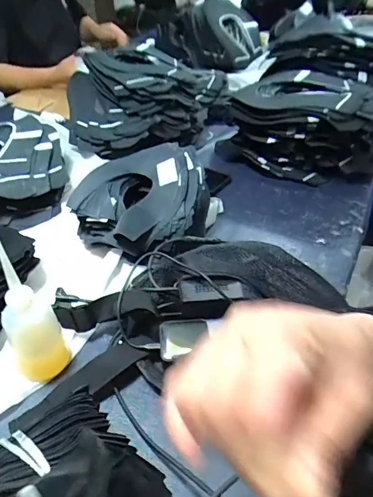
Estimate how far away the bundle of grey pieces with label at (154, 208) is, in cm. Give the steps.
Endpoints: (79, 235), (210, 192)
True size ≈ 23.1 cm
Size in the image = √((210 − 79)² + (235 − 192)²) = 138 px
Focal length ≈ 400 px
Distance = focal length × true size / size in the image = 400 × 23.1 / 138 = 67.0 cm
